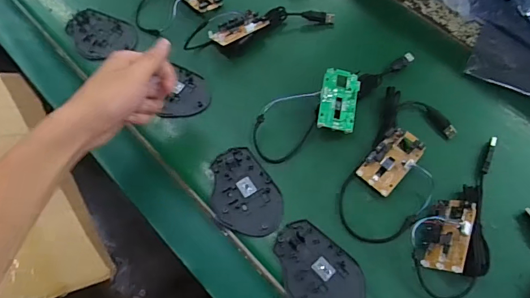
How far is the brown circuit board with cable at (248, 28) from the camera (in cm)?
58.7
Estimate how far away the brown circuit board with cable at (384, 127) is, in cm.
48.4
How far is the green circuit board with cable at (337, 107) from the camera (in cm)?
52.2
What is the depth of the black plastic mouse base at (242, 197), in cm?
47.0
